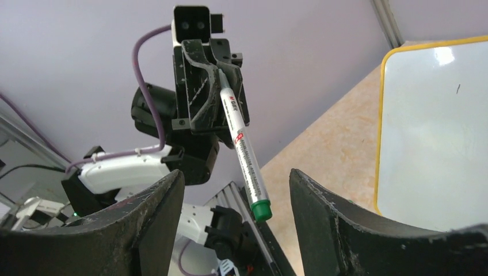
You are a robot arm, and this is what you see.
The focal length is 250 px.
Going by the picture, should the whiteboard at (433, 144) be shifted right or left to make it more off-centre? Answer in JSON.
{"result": "right"}
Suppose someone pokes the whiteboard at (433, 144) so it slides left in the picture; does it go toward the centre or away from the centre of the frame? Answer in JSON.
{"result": "toward the centre"}
